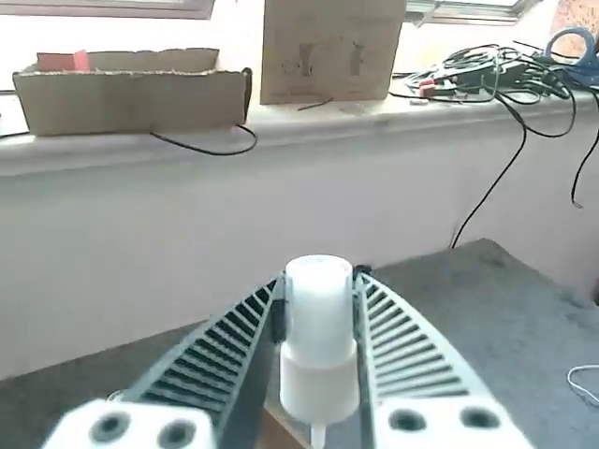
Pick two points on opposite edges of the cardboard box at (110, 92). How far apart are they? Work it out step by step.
Actual span ≈ 18.2 cm
Opposite edges: (18, 96), (250, 88)
Span in pixels = √((250 − 18)² + (96 − 88)²) = 232 px
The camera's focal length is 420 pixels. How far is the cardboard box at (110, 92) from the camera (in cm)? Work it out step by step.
Distance = focal length × actual span / span in pixels = 420 × 18.2 / 232 = 32.9 cm
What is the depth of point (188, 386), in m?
0.090
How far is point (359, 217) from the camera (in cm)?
61.0
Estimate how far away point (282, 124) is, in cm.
45.5
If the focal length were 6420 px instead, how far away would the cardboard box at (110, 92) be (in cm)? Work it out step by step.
Distance = focal length × actual span / span in pixels = 6420 × 18.2 / 232 = 503.6 cm
